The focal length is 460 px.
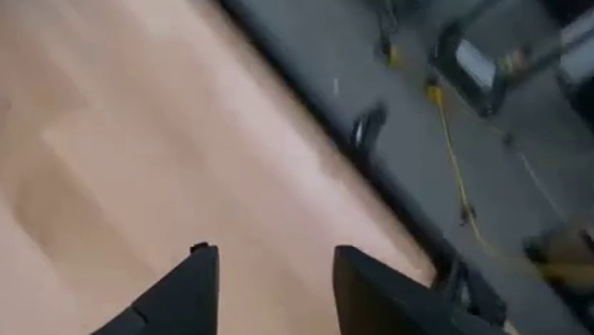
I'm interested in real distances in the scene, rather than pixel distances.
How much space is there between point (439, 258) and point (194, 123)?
0.287 metres

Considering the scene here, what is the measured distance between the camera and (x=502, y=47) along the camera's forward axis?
379.7 centimetres

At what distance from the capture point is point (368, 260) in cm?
9.4

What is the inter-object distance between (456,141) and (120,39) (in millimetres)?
2873

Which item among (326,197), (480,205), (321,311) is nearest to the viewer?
(321,311)

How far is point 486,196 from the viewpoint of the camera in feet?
9.494

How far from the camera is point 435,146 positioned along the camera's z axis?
9.318ft

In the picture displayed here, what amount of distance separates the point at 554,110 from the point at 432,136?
224.0cm

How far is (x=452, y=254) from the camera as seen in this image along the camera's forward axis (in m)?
0.488

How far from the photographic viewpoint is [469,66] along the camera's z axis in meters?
3.458

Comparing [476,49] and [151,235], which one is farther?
[476,49]

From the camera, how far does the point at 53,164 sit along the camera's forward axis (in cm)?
27.2

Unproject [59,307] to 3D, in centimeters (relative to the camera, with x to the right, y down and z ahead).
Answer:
(-13.1, 7.7, 23.5)

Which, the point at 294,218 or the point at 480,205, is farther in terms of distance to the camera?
the point at 480,205

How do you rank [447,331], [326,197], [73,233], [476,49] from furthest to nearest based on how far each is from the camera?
1. [476,49]
2. [326,197]
3. [73,233]
4. [447,331]

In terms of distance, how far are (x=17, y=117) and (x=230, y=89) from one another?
18.9cm

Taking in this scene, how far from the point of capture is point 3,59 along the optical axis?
284mm

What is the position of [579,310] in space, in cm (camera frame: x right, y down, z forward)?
(165.2, 84.8, 289.6)

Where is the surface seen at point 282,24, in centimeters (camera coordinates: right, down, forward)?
(-8.3, -73.2, 240.5)

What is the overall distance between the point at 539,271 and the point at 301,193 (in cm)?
286.0

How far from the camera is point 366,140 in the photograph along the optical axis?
47.8 centimetres

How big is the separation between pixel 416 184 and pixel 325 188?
7.005ft

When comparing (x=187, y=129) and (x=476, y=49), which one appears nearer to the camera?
(x=187, y=129)
